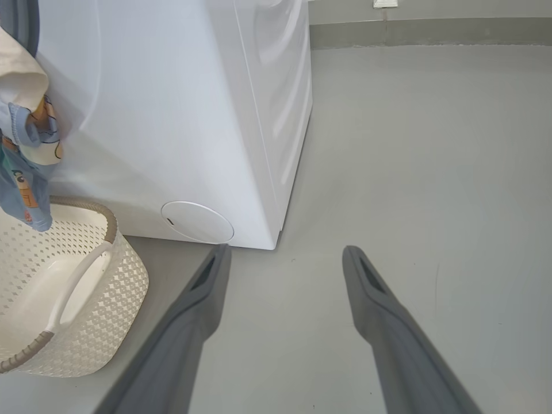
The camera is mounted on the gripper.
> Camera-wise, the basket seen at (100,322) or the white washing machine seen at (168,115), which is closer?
white washing machine
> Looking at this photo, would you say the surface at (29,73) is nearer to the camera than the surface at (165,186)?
Yep
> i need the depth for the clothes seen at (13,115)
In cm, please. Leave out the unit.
25.0
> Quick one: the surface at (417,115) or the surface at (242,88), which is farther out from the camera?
surface at (417,115)
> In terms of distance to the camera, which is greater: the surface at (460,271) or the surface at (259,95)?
surface at (460,271)
